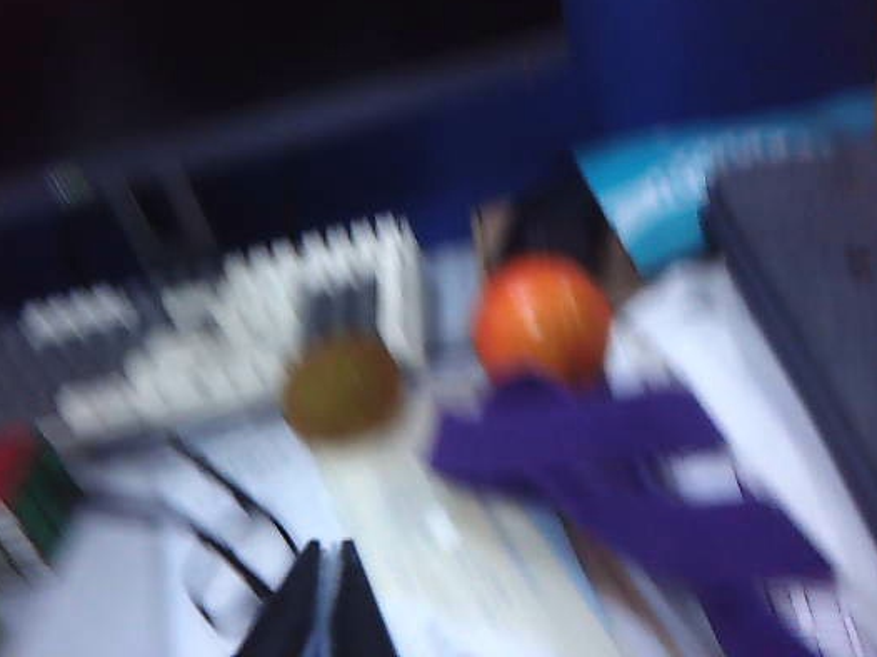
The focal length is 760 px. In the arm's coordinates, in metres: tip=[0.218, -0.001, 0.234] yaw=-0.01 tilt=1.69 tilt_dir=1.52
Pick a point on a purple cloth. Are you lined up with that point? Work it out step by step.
Purple cloth: pixel (624, 482)
Spot straight below the gripper: below the picture
Error right in the picture ≈ 0.053 m
Error up in the picture ≈ 0.172 m
Picture right, in the arm's axes = (cos(yaw), sin(yaw)) = (cos(-0.01), sin(-0.01)) = (1.000, -0.010)
Picture up, in the arm's axes = (-sin(yaw), cos(yaw)) = (0.010, 1.000)
Move = error right × picture right + error up × picture up = 0.053 × (1.000, -0.010) + 0.172 × (0.010, 1.000) = (0.055, 0.171) m
Goal = tip + move = (0.218, -0.001) + (0.055, 0.171) = (0.273, 0.170) m
Length of the move = √(0.055² + 0.171²) = 0.180 m
Lined up (within 0.02 m)? 0.180 ≥ 0.02, so no
